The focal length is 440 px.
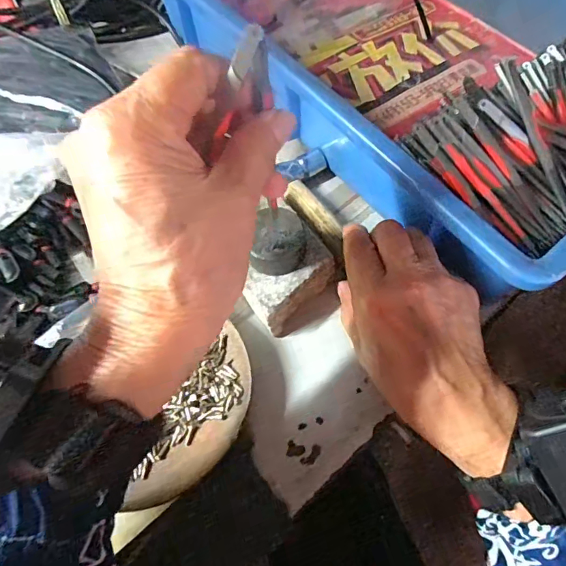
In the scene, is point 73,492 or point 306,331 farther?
point 306,331

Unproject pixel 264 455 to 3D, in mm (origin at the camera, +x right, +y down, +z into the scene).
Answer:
(-9, 96, 257)

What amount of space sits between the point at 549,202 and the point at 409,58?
0.740 feet

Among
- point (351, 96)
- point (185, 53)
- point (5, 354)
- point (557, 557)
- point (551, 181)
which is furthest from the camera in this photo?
point (351, 96)

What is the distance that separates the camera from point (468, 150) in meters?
0.247

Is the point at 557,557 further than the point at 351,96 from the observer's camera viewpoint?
No

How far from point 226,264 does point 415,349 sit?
0.119 metres

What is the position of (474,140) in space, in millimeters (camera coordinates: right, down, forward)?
(114, -84, 248)

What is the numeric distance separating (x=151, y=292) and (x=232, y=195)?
0.145ft

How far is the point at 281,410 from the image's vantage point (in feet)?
0.874

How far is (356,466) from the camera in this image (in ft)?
1.447

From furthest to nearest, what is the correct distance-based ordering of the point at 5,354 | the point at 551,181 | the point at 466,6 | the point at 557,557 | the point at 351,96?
the point at 466,6 > the point at 351,96 > the point at 551,181 > the point at 557,557 > the point at 5,354

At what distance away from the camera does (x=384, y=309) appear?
0.769ft

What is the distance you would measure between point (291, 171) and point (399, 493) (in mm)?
318

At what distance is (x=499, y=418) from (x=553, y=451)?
0.042 m

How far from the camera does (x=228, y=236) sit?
0.162 metres

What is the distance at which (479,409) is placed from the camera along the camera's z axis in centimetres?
22.2

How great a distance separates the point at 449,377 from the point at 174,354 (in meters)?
0.142

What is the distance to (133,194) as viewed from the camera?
0.147 metres

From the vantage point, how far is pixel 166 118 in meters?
0.152

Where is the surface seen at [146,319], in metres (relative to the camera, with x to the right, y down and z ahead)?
(-0.043, 0.011, 0.151)

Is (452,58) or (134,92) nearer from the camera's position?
(134,92)

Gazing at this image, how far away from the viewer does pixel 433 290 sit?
236mm
